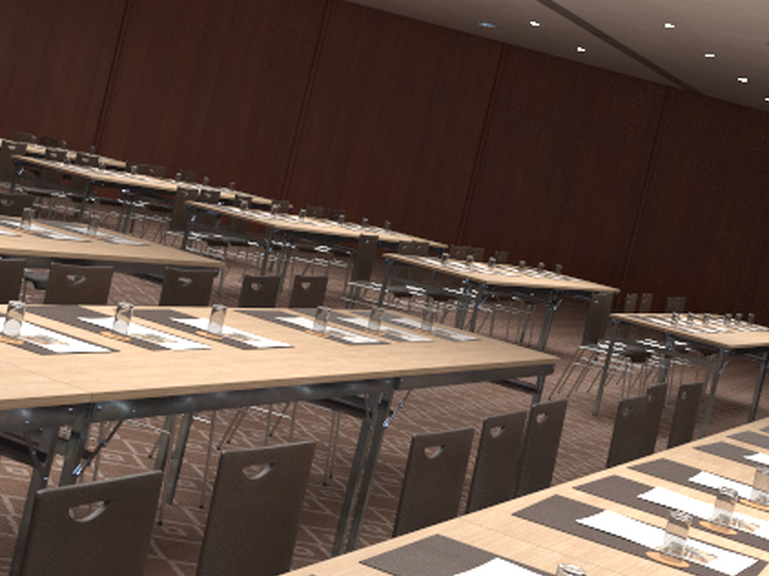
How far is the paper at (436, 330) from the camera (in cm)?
819.3
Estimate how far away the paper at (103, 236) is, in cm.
913.1
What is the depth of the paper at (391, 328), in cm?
763.0
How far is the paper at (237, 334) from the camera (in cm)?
619.0
